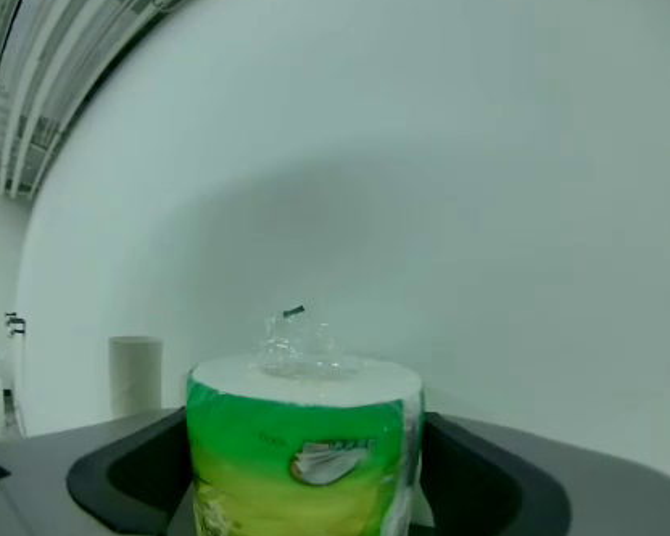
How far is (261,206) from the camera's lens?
0.177 metres

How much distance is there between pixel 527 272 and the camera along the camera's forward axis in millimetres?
115

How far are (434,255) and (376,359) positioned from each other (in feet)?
0.217

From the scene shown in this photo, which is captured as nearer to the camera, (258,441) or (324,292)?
(258,441)

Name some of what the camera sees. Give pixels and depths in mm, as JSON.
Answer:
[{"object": "empty cardboard tube", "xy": [134, 371], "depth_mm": 122}, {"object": "new toilet roll", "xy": [303, 491], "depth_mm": 45}]

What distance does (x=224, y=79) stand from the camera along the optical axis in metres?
0.225

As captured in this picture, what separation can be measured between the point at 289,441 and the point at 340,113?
201 mm

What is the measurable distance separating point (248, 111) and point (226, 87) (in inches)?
2.63

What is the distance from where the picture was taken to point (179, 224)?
7.95 inches

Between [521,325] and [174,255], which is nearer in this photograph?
[521,325]

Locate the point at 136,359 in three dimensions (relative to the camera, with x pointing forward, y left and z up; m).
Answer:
(0.124, 0.133, -0.061)

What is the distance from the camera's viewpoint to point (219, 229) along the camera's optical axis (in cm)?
18.6

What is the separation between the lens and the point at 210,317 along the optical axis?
17.4 cm

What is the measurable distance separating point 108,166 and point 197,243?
29.8 cm

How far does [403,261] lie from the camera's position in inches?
5.38

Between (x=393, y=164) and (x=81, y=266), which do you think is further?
(x=81, y=266)

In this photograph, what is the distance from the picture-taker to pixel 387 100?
0.525 ft

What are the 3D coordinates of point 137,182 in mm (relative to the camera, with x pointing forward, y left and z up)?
(241, 243, 113)
